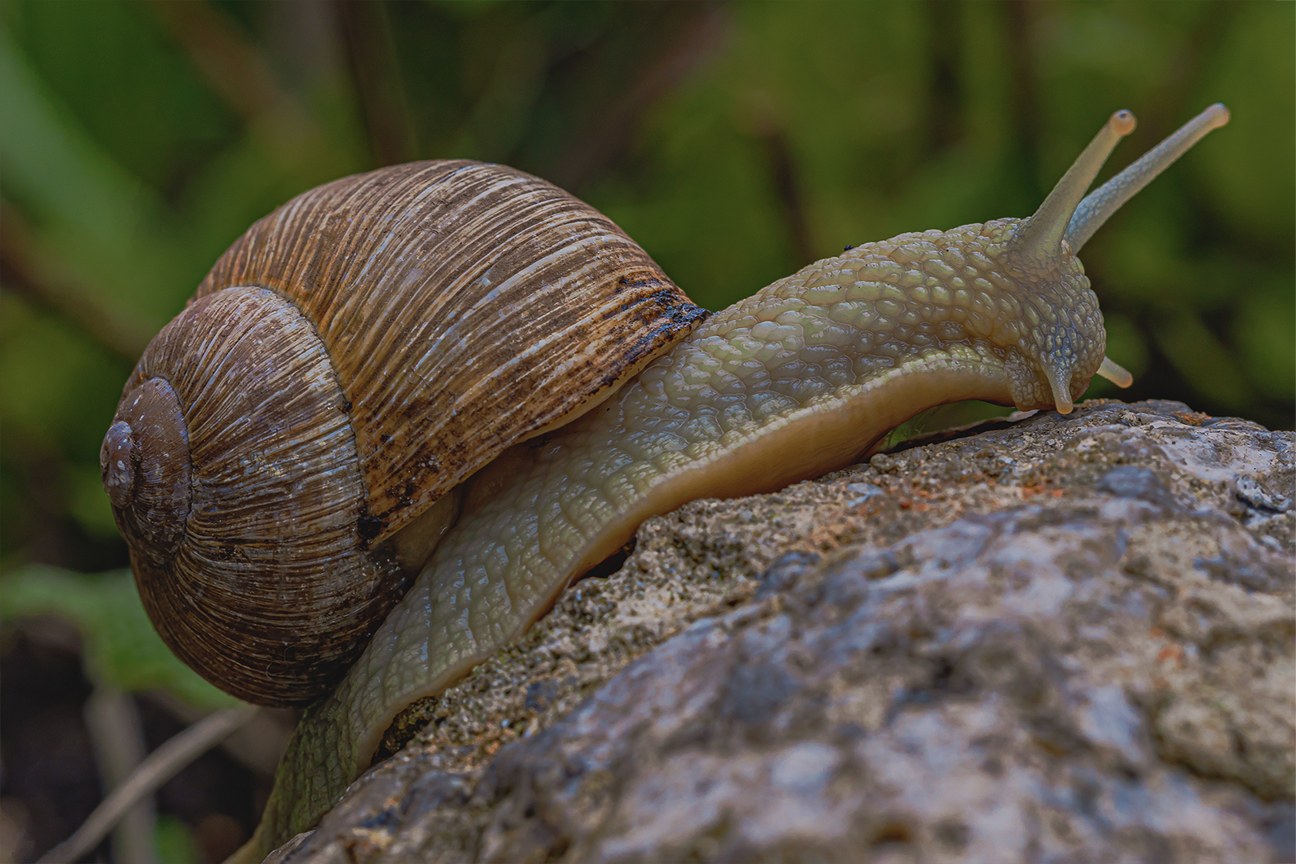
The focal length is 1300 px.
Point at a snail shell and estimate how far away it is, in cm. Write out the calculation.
Location: (361, 404)
Edge pixels: (148, 602), (578, 202)
Apparent span = √((578 − 148)² + (602 − 202)²) = 587 px
True span ≈ 3.8 cm
Depth = focal length × true span ÷ apparent span = 1300 × 3.8 ÷ 587 = 8.4 cm
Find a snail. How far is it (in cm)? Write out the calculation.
Location: (522, 416)
Edge pixels: (125, 533), (1221, 121)
Apparent span = √((1221 − 125)² + (533 − 121)²) = 1171 px
True span ≈ 7.6 cm
Depth = focal length × true span ÷ apparent span = 1300 × 7.6 ÷ 1171 = 8.4 cm
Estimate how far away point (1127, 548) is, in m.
0.065
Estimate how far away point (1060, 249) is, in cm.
9.0
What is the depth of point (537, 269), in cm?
8.4
